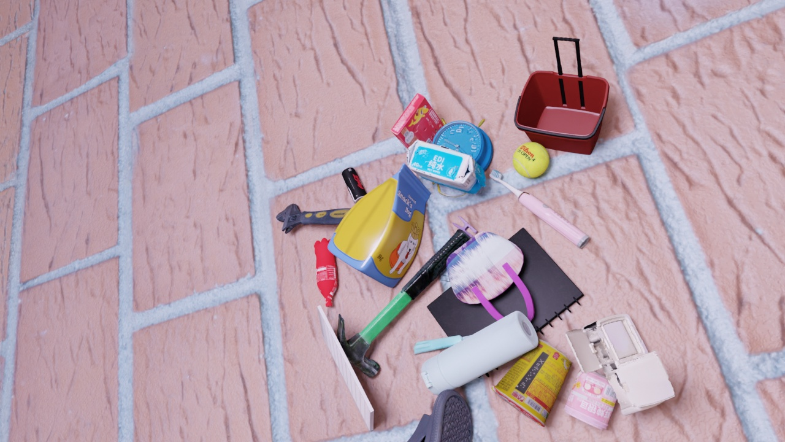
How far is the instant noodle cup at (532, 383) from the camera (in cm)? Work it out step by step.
Edges: (557, 349), (516, 408)
Actual span across the line of sight ≈ 11.7 cm
Span in the image = √((557 − 516)² + (408 − 349)²) = 72 px
Focal length ≈ 560 px
Distance from the camera = focal length × actual span ÷ span in the image = 560 × 11.7 ÷ 72 = 91.0 cm
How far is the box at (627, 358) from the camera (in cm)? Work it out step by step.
Edges: (598, 320), (643, 410)
Actual span across the line of sight ≈ 14.6 cm
Span in the image = √((643 − 598)² + (410 − 320)²) = 101 px
Distance from the camera = focal length × actual span ÷ span in the image = 560 × 14.6 ÷ 101 = 81.0 cm
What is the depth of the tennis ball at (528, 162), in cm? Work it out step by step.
Edges: (512, 160), (549, 160)
Actual span across the line of sight ≈ 6.9 cm
Span in the image = 549 − 512 = 37 px
Distance from the camera = focal length × actual span ÷ span in the image = 560 × 6.9 ÷ 37 = 104.4 cm
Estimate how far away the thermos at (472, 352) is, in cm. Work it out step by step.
Edges: (424, 382), (533, 325)
Actual span across the line of sight ≈ 20.5 cm
Span in the image = √((533 − 424)² + (382 − 325)²) = 123 px
Distance from the camera = focal length × actual span ÷ span in the image = 560 × 20.5 ÷ 123 = 93.3 cm
